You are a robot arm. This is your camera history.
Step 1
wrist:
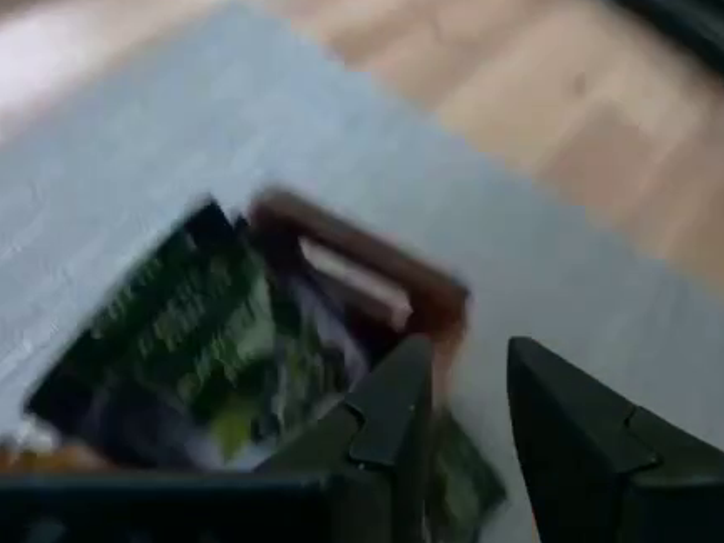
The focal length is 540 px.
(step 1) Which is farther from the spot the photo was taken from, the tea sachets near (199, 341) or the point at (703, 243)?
The point at (703, 243).
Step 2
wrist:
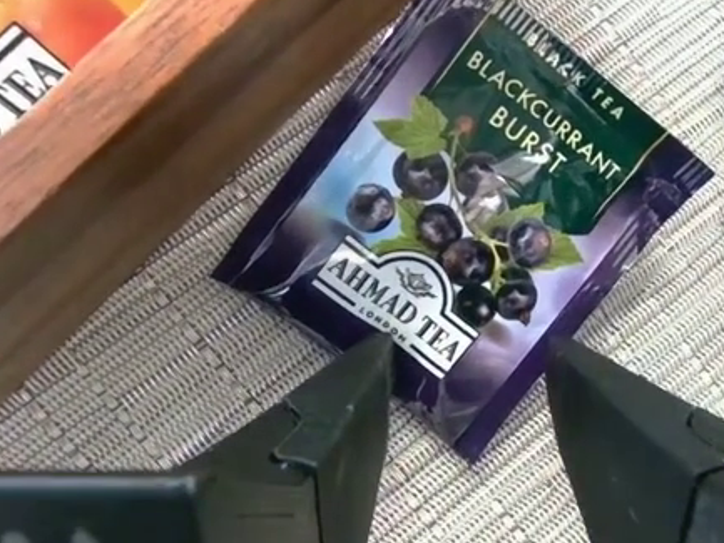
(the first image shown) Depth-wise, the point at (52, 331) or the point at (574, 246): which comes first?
The point at (52, 331).
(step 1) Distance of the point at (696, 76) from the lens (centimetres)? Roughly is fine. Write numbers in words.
Thirty-one centimetres.
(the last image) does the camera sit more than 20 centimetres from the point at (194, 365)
No.
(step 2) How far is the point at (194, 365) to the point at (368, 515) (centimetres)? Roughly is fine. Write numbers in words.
Six centimetres.
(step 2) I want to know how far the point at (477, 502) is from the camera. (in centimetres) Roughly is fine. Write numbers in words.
Twelve centimetres.
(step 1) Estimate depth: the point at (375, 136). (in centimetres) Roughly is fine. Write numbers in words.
Twenty-six centimetres.
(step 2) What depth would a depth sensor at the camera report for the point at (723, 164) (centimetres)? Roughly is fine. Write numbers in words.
Thirteen centimetres.
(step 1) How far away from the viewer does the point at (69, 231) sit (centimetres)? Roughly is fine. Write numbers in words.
Twenty-two centimetres.
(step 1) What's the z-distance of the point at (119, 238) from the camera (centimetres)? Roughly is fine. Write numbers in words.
Twenty-two centimetres.
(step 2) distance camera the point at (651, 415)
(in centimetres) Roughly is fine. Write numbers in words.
Seven centimetres.
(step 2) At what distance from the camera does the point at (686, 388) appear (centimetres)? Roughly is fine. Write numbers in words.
Thirteen centimetres.
